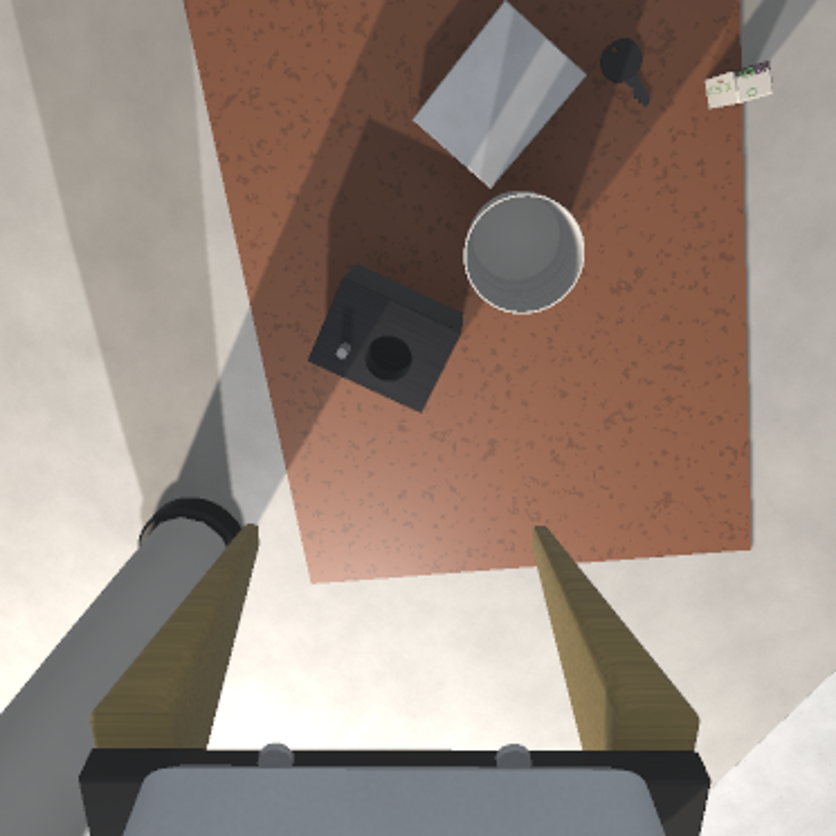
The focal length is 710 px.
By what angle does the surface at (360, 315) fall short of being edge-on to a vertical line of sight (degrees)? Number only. 90
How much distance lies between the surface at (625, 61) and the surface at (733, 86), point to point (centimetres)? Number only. 7.7
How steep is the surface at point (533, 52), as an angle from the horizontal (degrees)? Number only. 0
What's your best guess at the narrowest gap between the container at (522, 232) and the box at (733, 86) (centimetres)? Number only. 11.6
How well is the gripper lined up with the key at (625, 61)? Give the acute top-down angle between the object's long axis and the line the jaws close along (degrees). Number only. 55
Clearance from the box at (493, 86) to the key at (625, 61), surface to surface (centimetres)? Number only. 1.4
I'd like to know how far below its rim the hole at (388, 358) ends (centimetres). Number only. 2.3
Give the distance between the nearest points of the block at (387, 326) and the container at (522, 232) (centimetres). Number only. 3.3
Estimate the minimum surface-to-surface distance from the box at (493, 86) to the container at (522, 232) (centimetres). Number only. 0.7
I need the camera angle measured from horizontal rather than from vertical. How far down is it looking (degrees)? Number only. 69
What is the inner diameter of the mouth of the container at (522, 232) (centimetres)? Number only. 6.8
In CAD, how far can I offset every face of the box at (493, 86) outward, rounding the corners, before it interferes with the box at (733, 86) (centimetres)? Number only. 8.0
